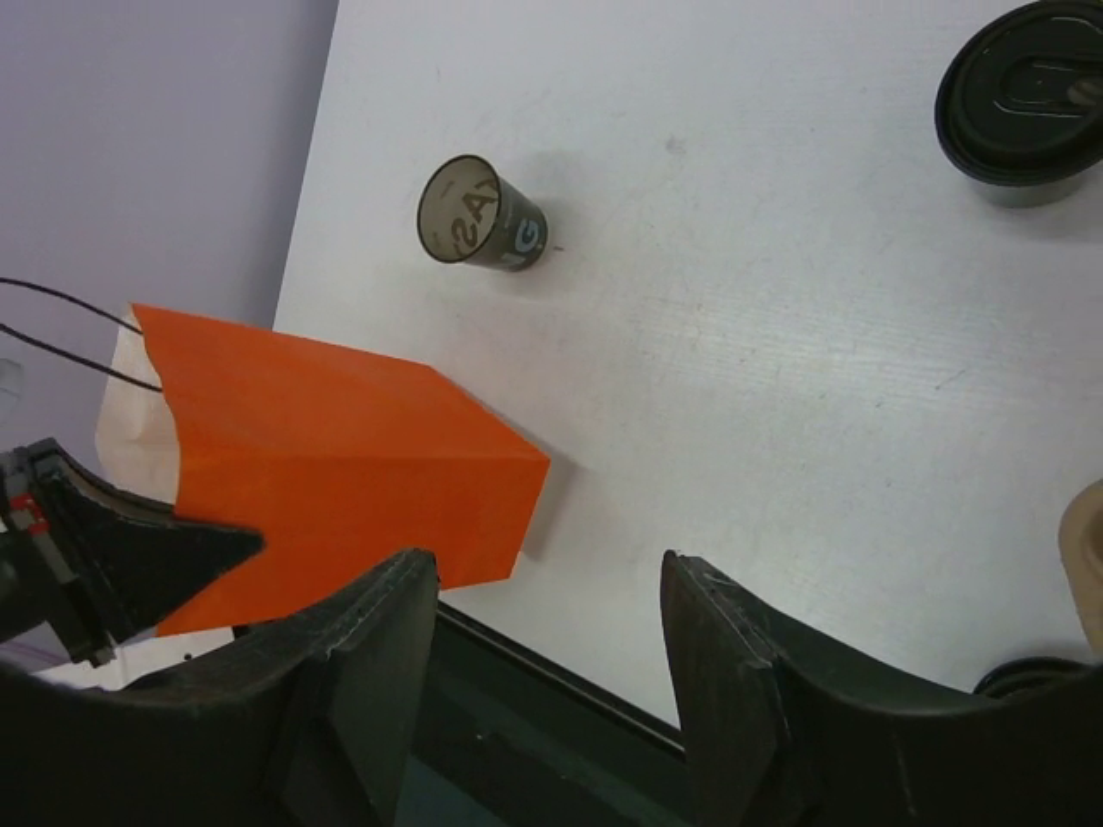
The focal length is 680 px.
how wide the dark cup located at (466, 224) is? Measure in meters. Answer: I'd put it at 0.106 m.
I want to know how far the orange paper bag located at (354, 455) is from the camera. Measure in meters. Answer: Estimated at 0.420 m.
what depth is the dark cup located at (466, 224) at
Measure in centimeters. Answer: It's 59.2 cm away.
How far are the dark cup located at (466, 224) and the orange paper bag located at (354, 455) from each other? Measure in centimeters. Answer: The distance is about 26.1 cm.
